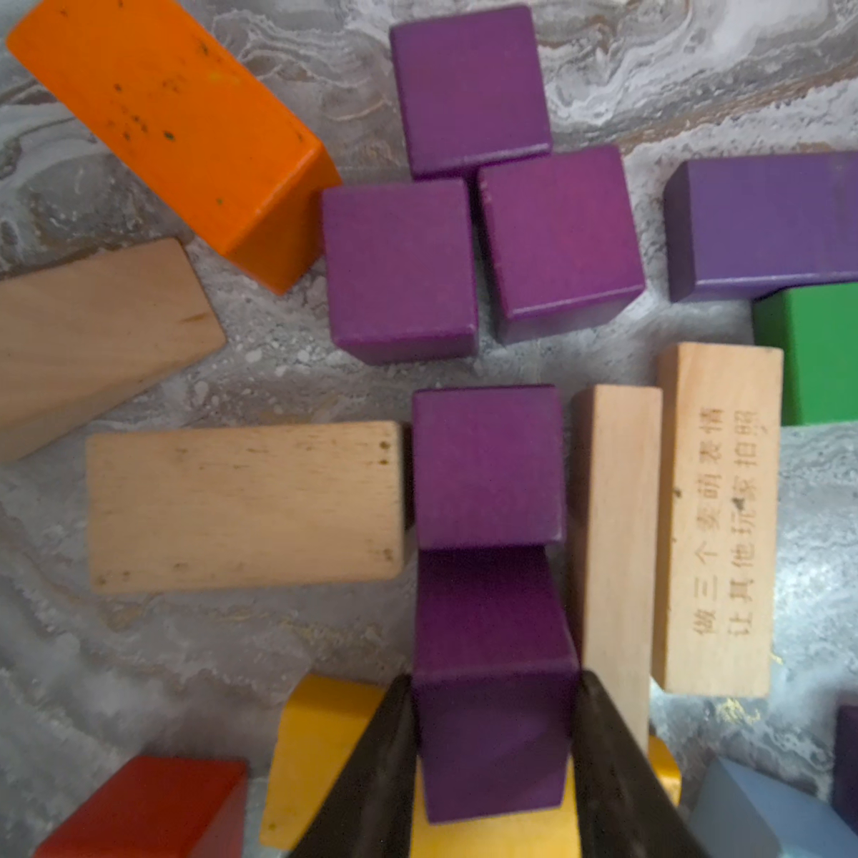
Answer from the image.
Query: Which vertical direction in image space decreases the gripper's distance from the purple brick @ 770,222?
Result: up
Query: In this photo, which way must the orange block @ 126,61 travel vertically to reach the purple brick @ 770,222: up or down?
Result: down
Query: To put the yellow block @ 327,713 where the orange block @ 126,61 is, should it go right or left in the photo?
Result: left
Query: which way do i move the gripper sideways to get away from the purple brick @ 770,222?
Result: left
